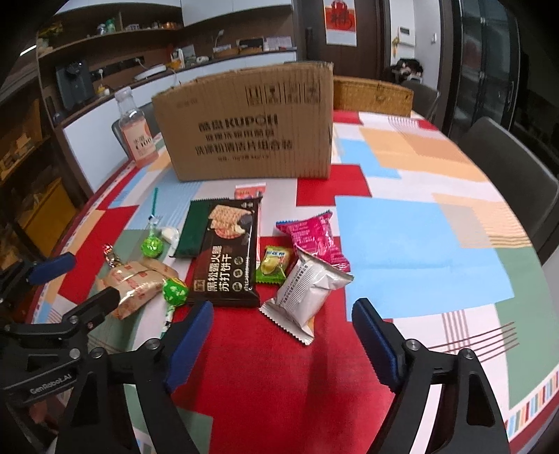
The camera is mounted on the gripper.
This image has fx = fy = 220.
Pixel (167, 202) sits 28.5 centimeters from the camera.
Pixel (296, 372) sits 13.4 centimeters from the camera.
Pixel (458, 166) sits 30.5 centimeters from the camera.
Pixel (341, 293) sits 17.3 centimeters from the camera.
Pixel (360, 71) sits 172.8 centimeters from the camera.
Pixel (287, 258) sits 18.6 centimeters from the camera.
